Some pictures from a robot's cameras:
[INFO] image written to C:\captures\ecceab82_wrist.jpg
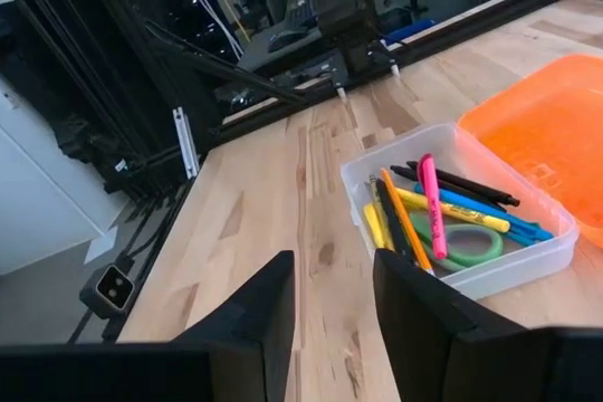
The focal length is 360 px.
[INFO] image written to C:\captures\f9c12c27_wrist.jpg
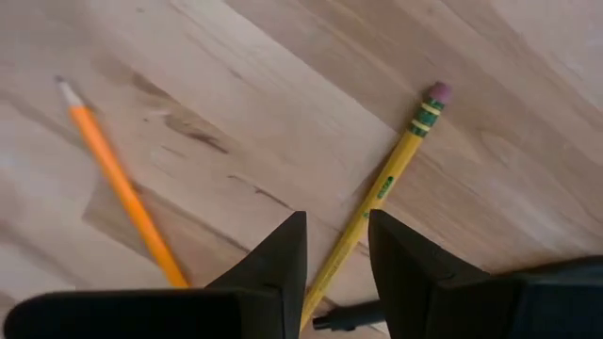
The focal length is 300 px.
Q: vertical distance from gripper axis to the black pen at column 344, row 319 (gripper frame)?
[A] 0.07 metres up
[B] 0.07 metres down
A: [B]
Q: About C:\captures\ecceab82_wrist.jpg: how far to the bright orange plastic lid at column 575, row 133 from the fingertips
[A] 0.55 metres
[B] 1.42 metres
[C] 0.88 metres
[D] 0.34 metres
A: [D]
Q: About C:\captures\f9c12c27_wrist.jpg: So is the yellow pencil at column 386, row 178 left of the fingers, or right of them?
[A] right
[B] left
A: [A]
